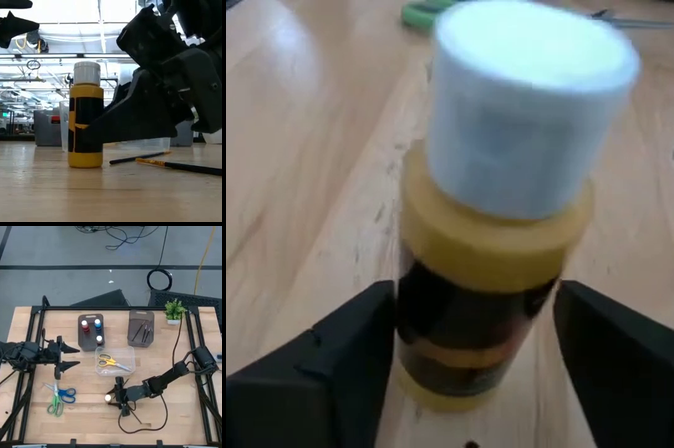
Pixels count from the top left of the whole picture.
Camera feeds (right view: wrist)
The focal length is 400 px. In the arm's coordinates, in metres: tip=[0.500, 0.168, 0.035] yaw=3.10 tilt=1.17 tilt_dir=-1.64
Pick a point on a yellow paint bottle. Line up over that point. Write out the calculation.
Yellow paint bottle: at (494, 213)
Spot straight below the gripper: (463, 344)
Gap right in the picture ≈ -0.005 m (measured in the arm's xy plane; from this camera angle, the point appears right of the landing spot)
Gap up in the picture ≈ -0.023 m (measured in the arm's xy plane; from this camera angle, the point appears above the landing spot)
Picture right, in the arm's axes = (cos(yaw), sin(yaw)) = (cos(3.10), sin(3.10)) = (-0.999, 0.042)
Picture up, in the arm's axes = (-sin(yaw), cos(yaw)) = (-0.042, -0.999)
Move = gap right * picture right + gap up * picture up = -0.005 * (-0.999, 0.042) + (-0.023) * (-0.042, -0.999) = (0.006, 0.023) m
New position = tip + move = (0.500, 0.168) + (0.006, 0.023) = (0.506, 0.191) m
Distance to move = sqrt(0.006^2 + 0.023^2) = 0.024 m
Lined up before the move (within 0.02 m)? 0.024 >= 0.02, so no
